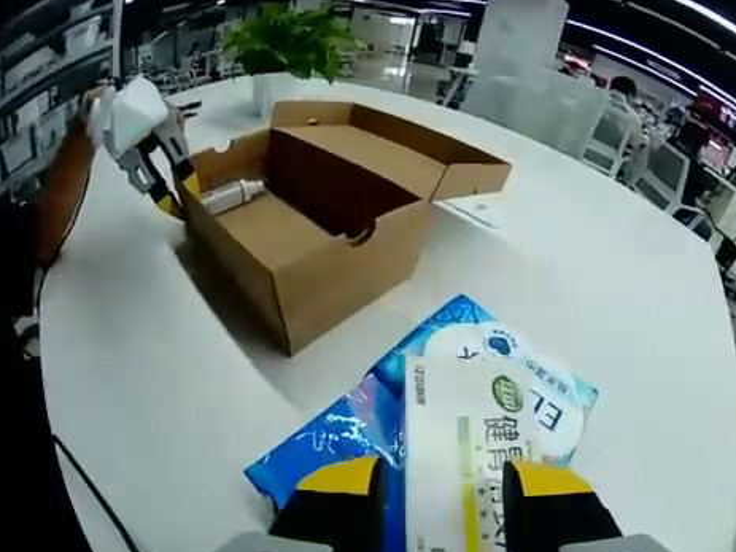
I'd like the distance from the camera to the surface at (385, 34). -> 5137 mm.
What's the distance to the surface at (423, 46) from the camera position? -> 5052 mm.
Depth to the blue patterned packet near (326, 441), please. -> 165 mm.
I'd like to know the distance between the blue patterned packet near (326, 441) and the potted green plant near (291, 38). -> 866 mm.
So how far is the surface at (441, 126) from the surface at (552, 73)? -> 479 mm.
